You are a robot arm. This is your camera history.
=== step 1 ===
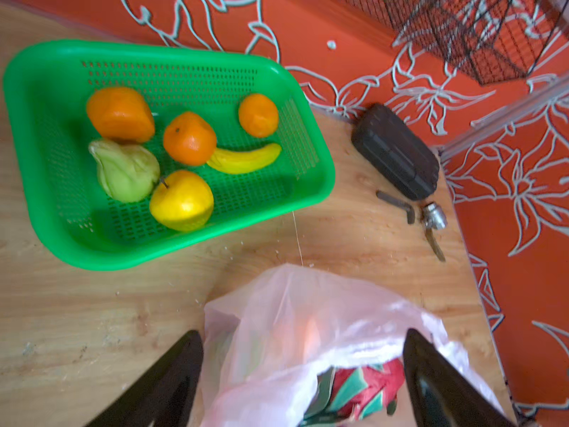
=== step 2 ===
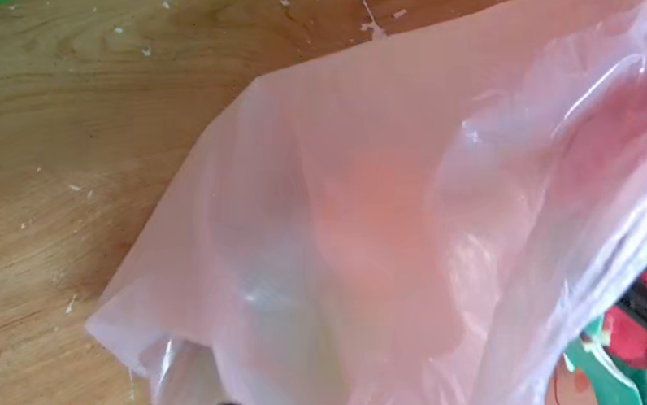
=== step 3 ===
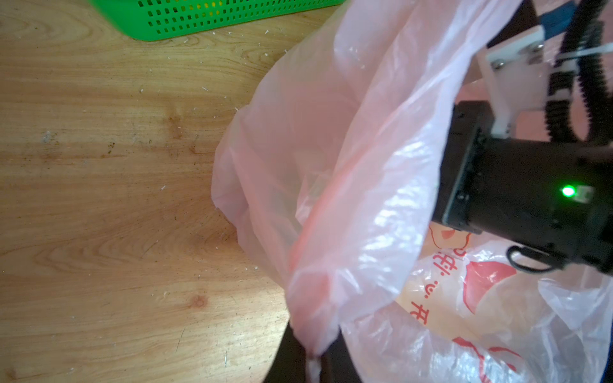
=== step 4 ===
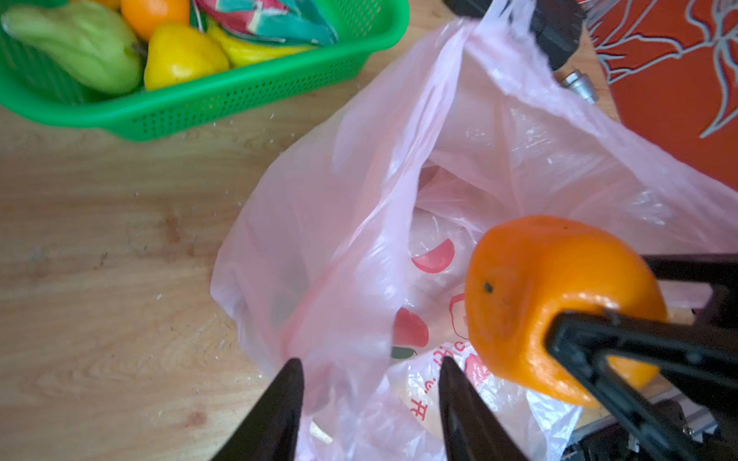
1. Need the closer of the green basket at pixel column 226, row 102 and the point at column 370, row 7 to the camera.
the green basket at pixel column 226, row 102
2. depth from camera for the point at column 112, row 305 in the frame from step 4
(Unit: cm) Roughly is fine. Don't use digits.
twenty-five centimetres
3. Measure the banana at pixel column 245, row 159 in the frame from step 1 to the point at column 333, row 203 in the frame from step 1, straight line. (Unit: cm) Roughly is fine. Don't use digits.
twenty-one centimetres
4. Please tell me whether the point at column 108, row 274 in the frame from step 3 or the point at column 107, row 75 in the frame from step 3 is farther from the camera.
the point at column 107, row 75 in the frame from step 3
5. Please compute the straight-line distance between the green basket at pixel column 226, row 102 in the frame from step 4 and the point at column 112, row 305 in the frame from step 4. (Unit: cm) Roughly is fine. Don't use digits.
twenty-one centimetres
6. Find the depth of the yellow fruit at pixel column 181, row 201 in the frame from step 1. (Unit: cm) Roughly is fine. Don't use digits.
thirty-one centimetres
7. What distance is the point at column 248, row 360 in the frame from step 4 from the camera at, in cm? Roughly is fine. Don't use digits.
twenty-seven centimetres
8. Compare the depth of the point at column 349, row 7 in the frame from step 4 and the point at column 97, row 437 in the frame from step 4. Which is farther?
the point at column 349, row 7 in the frame from step 4
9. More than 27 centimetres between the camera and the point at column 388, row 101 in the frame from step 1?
yes
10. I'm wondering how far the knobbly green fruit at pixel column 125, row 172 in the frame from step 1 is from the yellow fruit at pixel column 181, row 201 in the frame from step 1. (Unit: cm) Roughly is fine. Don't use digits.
seven centimetres
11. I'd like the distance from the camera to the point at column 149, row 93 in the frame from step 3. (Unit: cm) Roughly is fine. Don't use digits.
twenty-three centimetres
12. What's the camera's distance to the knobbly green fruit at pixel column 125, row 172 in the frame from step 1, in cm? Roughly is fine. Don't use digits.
thirty-one centimetres
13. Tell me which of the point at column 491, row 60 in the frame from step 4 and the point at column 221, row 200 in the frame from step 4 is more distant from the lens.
the point at column 221, row 200 in the frame from step 4
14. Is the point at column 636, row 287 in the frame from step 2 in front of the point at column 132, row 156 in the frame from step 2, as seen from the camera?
yes
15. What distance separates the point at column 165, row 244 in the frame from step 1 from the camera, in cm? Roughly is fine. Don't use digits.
twenty-seven centimetres
